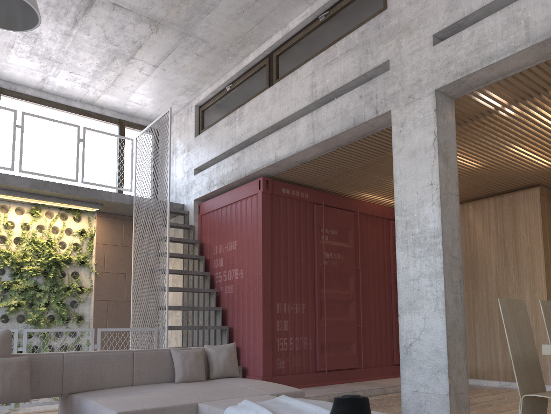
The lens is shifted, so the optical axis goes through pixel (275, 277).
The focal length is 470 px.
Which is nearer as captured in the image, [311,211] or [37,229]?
[311,211]

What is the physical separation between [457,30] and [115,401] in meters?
4.53

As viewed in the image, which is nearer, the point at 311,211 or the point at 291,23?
the point at 291,23

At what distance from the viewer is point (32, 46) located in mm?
6917

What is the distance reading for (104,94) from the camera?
329 inches

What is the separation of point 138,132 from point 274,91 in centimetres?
379

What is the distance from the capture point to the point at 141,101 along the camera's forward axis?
8.60 metres

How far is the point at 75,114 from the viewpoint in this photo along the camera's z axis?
855cm

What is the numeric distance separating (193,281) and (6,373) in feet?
15.4

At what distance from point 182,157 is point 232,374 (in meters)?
5.21

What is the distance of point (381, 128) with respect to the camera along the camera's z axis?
541cm

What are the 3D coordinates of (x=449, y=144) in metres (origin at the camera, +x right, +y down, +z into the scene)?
(1.70, -1.30, 4.61)

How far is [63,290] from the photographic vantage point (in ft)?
26.5

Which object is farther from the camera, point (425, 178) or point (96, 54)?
point (96, 54)

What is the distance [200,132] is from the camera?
8417 mm

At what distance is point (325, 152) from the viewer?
20.1 feet

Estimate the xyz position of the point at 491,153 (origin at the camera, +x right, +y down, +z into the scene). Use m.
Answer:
(2.85, -1.64, 6.24)

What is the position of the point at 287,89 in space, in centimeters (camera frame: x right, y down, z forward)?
(16, -255, 638)

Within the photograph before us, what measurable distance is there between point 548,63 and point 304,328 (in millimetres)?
4477

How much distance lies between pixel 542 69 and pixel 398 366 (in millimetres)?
5456

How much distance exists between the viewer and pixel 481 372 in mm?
8044

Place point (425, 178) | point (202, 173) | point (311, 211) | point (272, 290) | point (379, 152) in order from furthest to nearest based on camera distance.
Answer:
point (202, 173) → point (311, 211) → point (272, 290) → point (379, 152) → point (425, 178)

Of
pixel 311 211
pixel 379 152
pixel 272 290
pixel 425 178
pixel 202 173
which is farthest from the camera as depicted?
pixel 202 173
